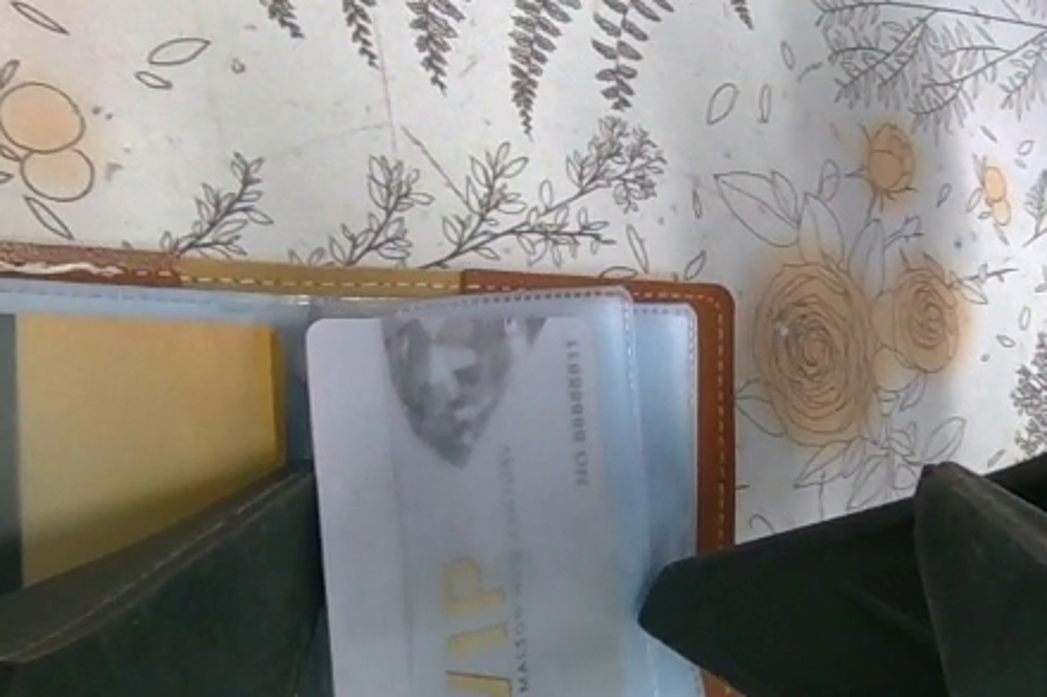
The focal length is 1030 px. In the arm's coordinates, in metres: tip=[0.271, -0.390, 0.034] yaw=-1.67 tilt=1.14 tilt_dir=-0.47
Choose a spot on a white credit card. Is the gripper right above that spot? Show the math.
White credit card: pixel (469, 519)
Spot straight below the gripper: (545, 487)
Error right in the picture ≈ -0.014 m
Error up in the picture ≈ -0.004 m
Picture right, in the arm's axes = (cos(yaw), sin(yaw)) = (cos(-1.67), sin(-1.67)) = (-0.099, -0.995)
Picture up, in the arm's axes = (-sin(yaw), cos(yaw)) = (0.995, -0.099)
Move = error right · picture right + error up · picture up = -0.014 · (-0.099, -0.995) + (-0.004) · (0.995, -0.099) = (-0.003, 0.014) m
New position = tip + move = (0.271, -0.390) + (-0.003, 0.014) = (0.268, -0.376) m
Length of the move = √((-0.003)² + 0.014²) = 0.014 m
Lined up (within 0.02 m)? 0.014 < 0.02, so yes
